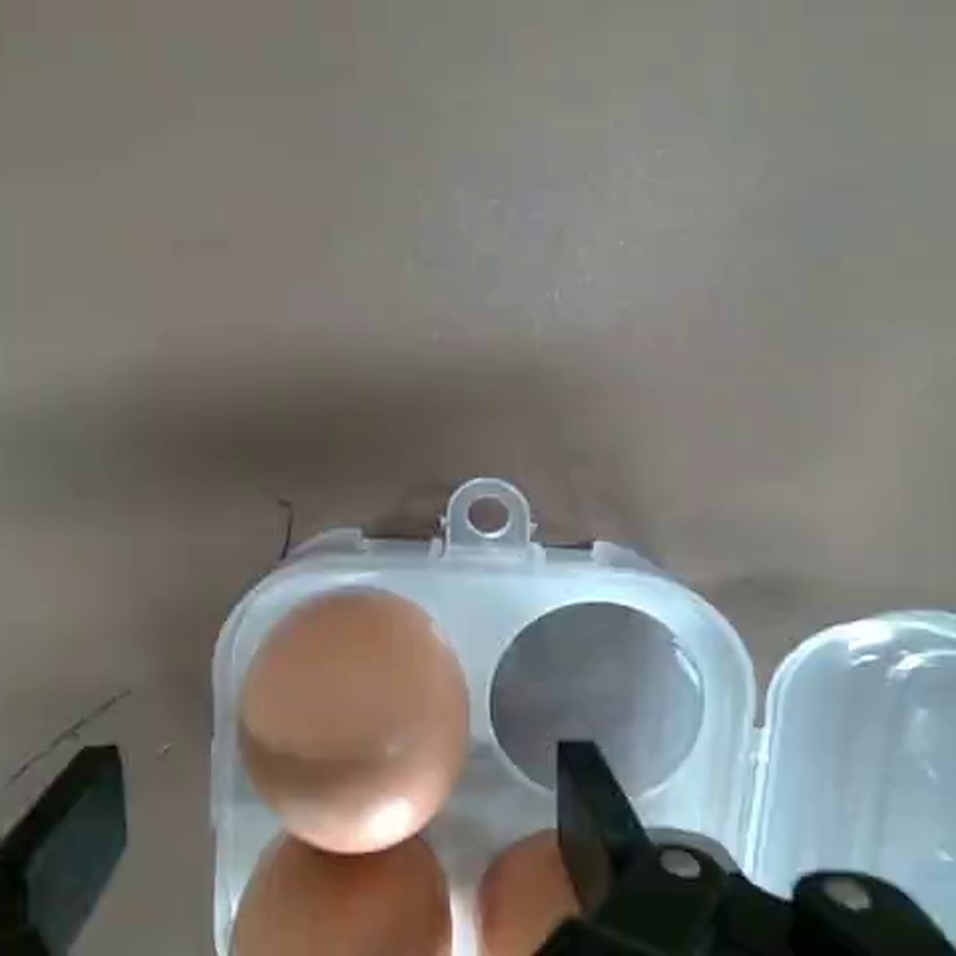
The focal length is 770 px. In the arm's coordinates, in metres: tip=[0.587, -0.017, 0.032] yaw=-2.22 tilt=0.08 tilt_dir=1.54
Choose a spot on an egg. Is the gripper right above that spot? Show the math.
Egg: at (353, 696)
Where the gripper would land: (346, 751)
Gap right in the image ≈ 0.004 m
Gap up in the image ≈ 0.022 m
Image right, in the arm's axes = (cos(yaw), sin(yaw)) = (cos(-2.22), sin(-2.22)) = (-0.605, -0.797)
Image up, in the arm's axes = (-sin(yaw), cos(yaw)) = (0.797, -0.605)
Move = gap right × image right + gap up × image up = 0.004 × (-0.605, -0.797) + 0.022 × (0.797, -0.605) = (0.015, -0.016) m
Goal = tip + move = (0.587, -0.017) + (0.015, -0.016) = (0.602, -0.033) m
Distance to move = √(0.015² + (-0.016)²) = 0.022 m
Lined up (within 0.02 m)? 0.022 ≥ 0.02, so no
